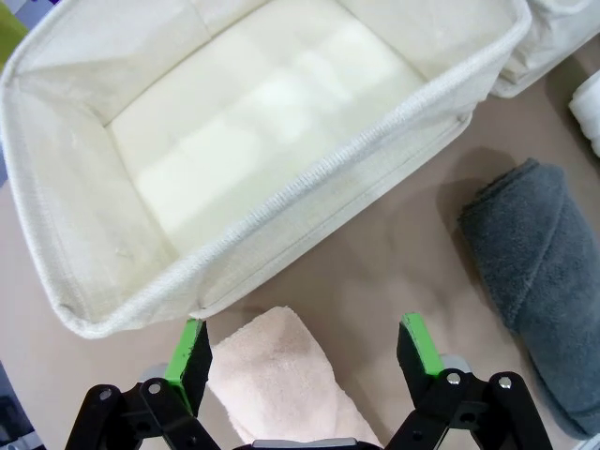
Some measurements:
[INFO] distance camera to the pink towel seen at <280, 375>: 7 in
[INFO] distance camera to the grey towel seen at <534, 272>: 7 in
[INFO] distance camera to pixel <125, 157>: 11 in
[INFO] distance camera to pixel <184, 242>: 10 in
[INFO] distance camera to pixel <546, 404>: 8 in
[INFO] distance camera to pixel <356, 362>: 10 in
